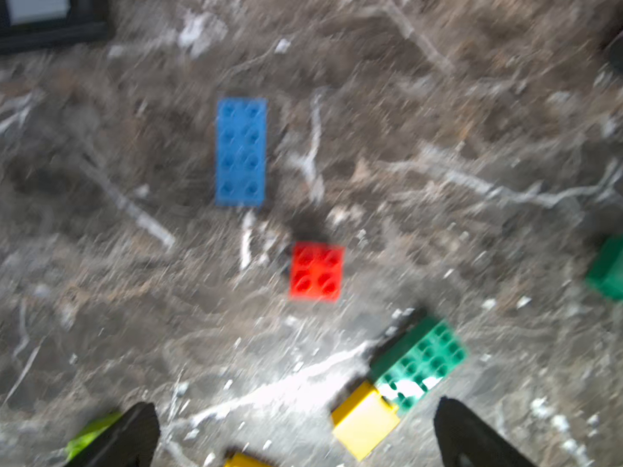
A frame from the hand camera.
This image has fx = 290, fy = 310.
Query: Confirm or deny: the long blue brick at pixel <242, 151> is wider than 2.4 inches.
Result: No.
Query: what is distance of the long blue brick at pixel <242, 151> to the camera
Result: 19.4 centimeters.
